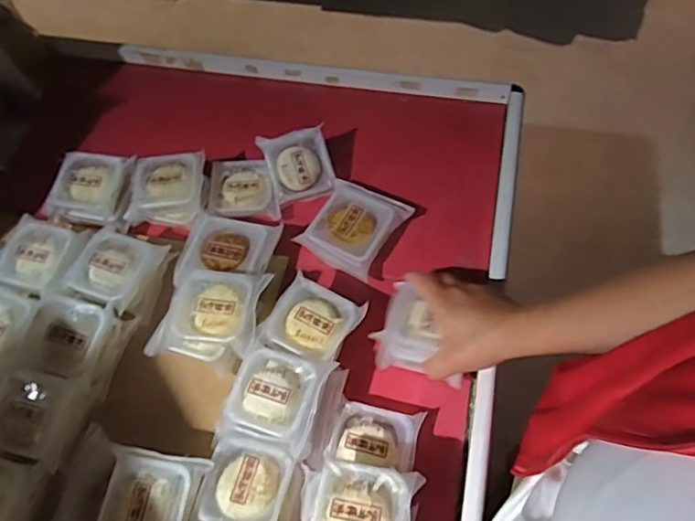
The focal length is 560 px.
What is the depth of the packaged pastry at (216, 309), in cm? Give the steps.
Opposite edges: (161, 349), (272, 275)
True span ≈ 14.6 cm
Span in pixels = √((272 − 161)² + (349 − 275)²) = 133 px
Depth = focal length × true span ÷ span in pixels = 560 × 14.6 ÷ 133 = 61.5 cm
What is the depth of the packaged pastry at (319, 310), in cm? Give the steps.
Opposite edges: (277, 301), (349, 334)
True span ≈ 8.6 cm
Span in pixels = √((349 − 277)² + (334 − 301)²) = 79 px
Depth = focal length × true span ÷ span in pixels = 560 × 8.6 ÷ 79 = 61.0 cm
